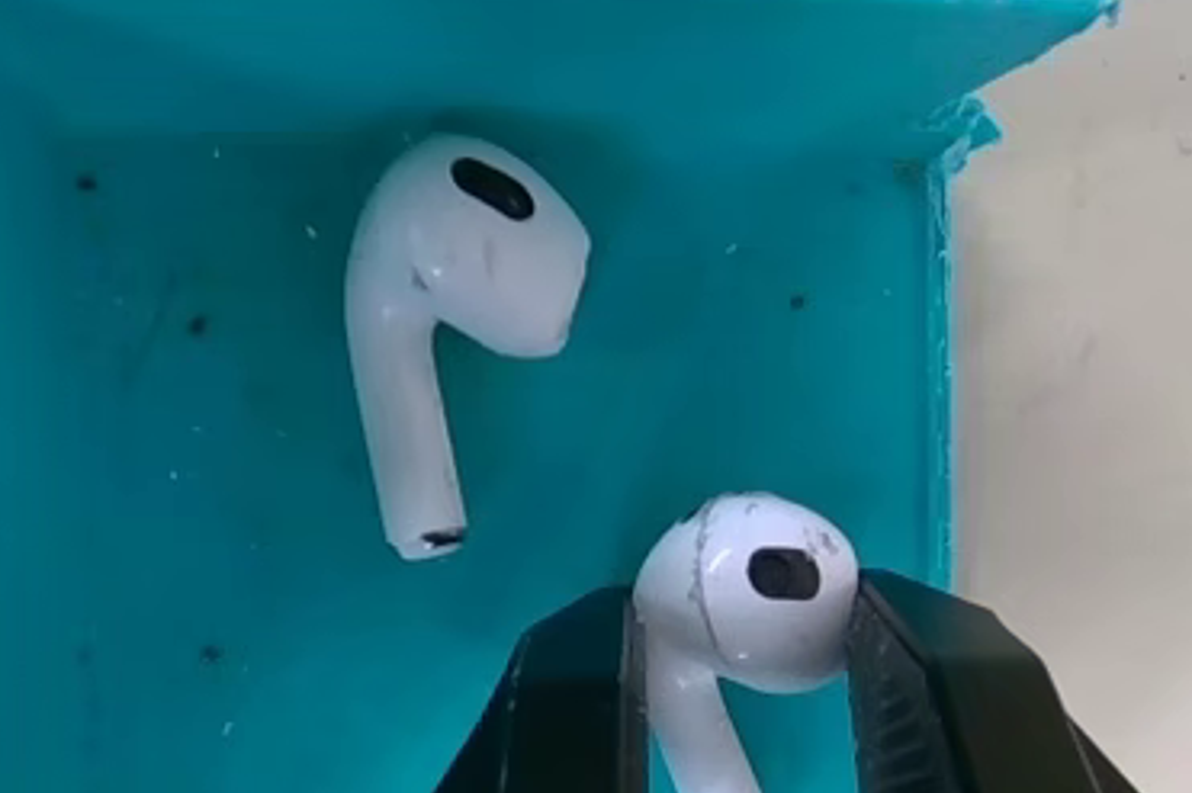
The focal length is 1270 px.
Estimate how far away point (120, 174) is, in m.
0.108
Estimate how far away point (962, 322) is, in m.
0.130
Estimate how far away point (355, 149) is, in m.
0.111
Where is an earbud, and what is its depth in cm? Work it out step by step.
Position in the image: (470, 245)
Endpoints: (369, 460), (520, 163)
Span in the image = sqrt((520 - 369)^2 + (460 - 163)^2) = 333 px
True span: about 2.8 cm
Distance from the camera = focal length * true span / span in the image = 1270 * 2.8 / 333 = 10.7 cm
